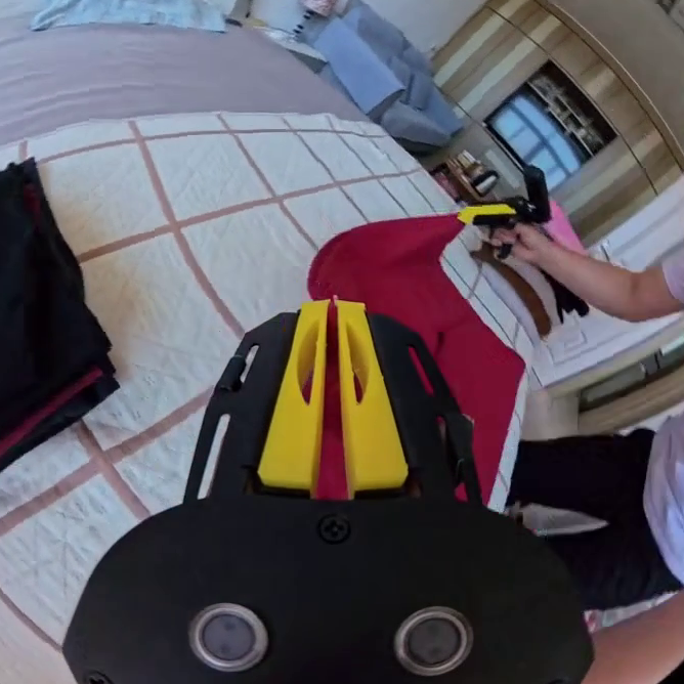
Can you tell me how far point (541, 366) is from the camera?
219.7cm

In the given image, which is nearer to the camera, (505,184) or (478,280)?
(478,280)

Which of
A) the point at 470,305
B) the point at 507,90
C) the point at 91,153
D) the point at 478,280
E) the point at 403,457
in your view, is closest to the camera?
the point at 403,457

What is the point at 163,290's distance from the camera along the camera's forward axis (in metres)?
0.254

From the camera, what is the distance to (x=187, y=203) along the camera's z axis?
30.6 cm

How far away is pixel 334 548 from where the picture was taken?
48 mm

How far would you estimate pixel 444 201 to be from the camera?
867mm

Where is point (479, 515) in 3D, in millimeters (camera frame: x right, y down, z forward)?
(30, 38, 53)

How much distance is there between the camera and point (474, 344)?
0.530 meters

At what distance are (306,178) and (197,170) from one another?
0.210 metres

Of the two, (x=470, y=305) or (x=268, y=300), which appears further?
(x=470, y=305)

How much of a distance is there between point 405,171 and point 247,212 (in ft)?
2.119

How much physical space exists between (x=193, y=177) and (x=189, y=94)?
299 millimetres

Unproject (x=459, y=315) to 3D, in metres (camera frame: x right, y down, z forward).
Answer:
(0.233, -0.048, 0.543)

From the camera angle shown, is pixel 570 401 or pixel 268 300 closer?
pixel 268 300

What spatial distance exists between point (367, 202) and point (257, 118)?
1.010 feet

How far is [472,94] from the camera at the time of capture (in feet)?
7.946

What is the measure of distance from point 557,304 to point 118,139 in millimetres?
1036

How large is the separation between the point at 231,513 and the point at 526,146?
4.078m

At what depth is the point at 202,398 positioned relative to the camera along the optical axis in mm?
242

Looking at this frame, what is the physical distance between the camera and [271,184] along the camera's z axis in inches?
16.24

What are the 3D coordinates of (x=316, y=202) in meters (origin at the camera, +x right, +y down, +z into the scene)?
(-0.042, -0.242, 0.460)

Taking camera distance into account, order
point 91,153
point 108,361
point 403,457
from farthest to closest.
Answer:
point 91,153, point 108,361, point 403,457
